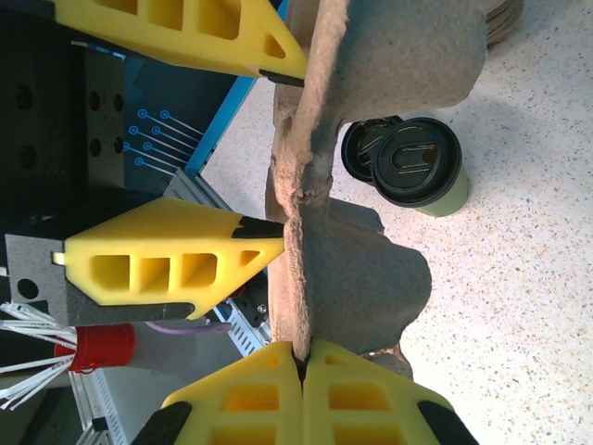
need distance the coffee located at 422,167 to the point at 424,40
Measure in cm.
Around 26.8 cm
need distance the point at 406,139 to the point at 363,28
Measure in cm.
Around 29.5 cm
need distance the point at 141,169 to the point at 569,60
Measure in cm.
Around 72.0 cm
